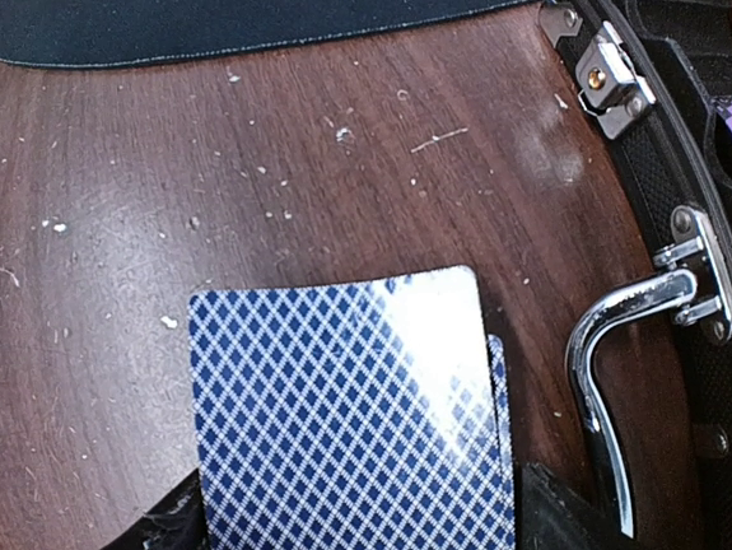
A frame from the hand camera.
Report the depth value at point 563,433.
About 10.0 cm.

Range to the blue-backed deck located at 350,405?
About 7.9 cm.

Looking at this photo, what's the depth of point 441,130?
About 11.6 cm.

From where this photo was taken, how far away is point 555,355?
About 10.4 cm.

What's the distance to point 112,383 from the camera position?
About 10.1 cm.

